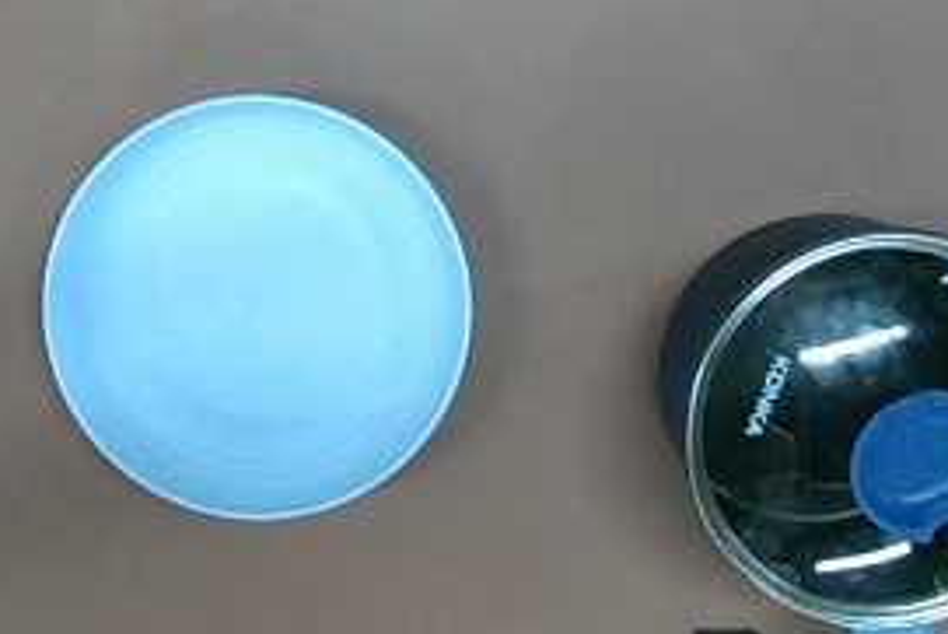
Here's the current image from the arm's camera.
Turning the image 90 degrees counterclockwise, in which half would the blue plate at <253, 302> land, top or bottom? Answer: bottom
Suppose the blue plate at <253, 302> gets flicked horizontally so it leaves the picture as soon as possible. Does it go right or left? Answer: left
